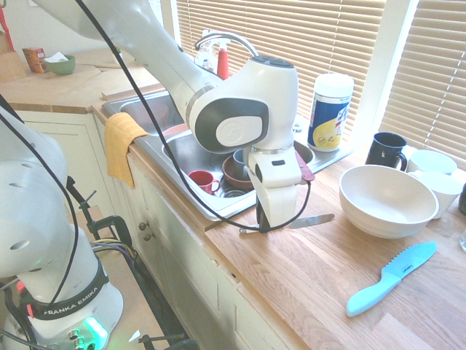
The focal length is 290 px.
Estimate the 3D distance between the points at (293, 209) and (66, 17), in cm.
38.3
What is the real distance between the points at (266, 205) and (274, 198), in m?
0.048
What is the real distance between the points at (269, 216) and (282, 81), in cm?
21.0
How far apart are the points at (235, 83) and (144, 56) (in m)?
0.138
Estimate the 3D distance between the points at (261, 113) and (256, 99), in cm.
2.1
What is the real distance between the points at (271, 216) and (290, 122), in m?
0.152
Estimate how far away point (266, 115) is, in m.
0.407
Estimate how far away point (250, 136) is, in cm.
41.2
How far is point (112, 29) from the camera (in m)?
0.305
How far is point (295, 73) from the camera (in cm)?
42.2
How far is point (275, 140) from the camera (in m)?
0.456
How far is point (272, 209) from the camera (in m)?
0.461
